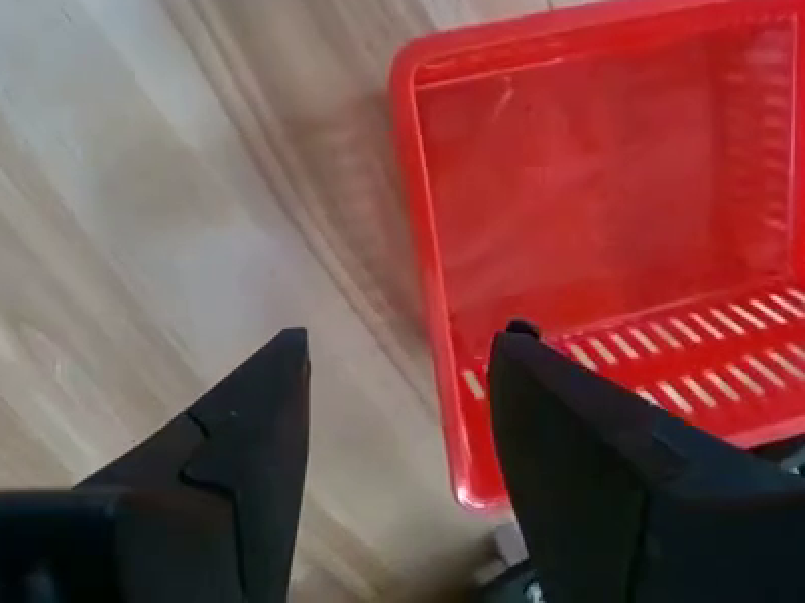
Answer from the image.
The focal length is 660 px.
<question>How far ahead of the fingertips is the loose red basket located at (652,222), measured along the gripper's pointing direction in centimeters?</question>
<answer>10.5</answer>
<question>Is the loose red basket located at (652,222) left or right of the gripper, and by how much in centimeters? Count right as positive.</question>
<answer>9.2</answer>
